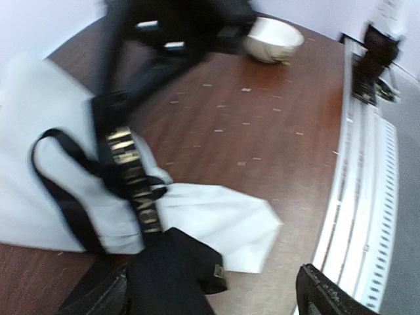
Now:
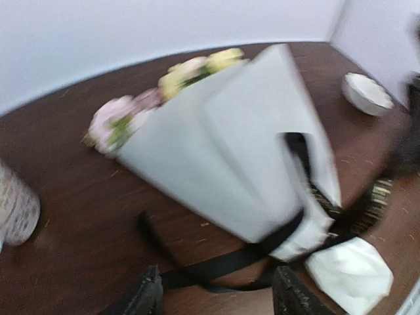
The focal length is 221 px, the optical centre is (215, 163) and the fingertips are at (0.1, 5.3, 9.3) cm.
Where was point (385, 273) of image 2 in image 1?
[256, 205]
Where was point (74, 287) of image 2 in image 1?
out of view
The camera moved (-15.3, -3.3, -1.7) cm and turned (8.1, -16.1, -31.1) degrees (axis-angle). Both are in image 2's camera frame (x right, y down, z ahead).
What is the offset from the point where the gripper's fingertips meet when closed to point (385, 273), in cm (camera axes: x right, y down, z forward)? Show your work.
Match in image 1: (256, 205)
Lens distortion: too large to triangulate
Estimated depth ≈ 19.9 cm
Right of the camera ≈ 21.6 cm
Down from the camera ≈ 13.9 cm
Offset = (right, down, depth) − fingertips = (21.6, 13.9, 19.9) − (0.1, 5.3, 9.3) = (21.5, 8.6, 10.6) cm
Would the fingertips close on that exact spot? no
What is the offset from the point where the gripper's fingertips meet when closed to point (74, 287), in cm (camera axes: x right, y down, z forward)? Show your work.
Match in image 1: out of view, so can't triangulate
Estimated depth ≈ 20.9 cm
Right of the camera ≈ -17.8 cm
Down from the camera ≈ 15.6 cm
Offset = (right, down, depth) − fingertips = (-17.8, 15.6, 20.9) − (0.1, 5.3, 9.3) = (-17.9, 10.3, 11.6) cm
Would the fingertips close on that exact spot? no
